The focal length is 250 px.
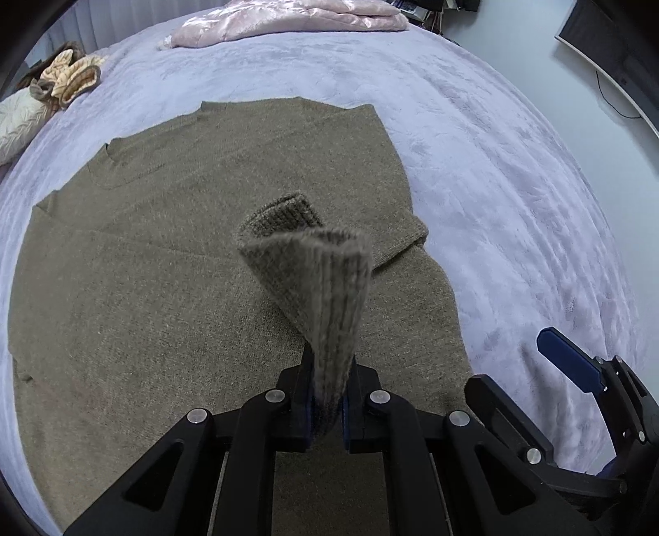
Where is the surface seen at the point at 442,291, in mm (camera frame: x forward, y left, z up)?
(144, -67, -5)

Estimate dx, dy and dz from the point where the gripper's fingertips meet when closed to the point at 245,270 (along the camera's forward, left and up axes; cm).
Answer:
(0.4, 4.7, 4.1)

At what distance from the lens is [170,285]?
0.419 ft

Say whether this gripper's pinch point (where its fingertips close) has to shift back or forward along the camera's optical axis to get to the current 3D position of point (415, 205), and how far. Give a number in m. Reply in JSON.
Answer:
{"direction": "forward", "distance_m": 0.054}

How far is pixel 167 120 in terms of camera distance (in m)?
0.200

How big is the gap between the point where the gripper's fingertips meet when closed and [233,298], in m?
0.057

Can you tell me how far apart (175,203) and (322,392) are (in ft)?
0.541

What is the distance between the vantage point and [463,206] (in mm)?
190

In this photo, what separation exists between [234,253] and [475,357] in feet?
0.537

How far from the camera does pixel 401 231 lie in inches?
5.79

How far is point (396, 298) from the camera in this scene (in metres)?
0.144

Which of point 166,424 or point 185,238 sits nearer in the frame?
point 166,424

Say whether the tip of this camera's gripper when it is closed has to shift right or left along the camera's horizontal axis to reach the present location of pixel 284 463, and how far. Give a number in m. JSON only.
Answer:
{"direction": "left", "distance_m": 0.024}

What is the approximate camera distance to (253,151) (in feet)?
0.574

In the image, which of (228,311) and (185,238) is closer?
(228,311)

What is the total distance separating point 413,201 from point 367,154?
2.02 inches

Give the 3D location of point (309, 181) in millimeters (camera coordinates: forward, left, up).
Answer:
(168, 15, 71)

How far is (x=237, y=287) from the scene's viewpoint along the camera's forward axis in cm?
12.8

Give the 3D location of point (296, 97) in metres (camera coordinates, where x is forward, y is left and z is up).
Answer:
(0.209, 0.036, 0.189)

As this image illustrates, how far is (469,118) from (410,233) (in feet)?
0.848

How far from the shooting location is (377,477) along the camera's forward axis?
0.109 m

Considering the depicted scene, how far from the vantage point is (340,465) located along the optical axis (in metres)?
0.109

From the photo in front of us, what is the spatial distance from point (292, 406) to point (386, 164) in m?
0.170

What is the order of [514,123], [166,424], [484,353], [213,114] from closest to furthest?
1. [166,424]
2. [484,353]
3. [213,114]
4. [514,123]

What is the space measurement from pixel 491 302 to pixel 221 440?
178 millimetres

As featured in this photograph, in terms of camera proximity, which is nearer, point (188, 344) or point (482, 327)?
point (188, 344)

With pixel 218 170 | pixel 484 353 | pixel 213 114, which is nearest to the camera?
pixel 484 353
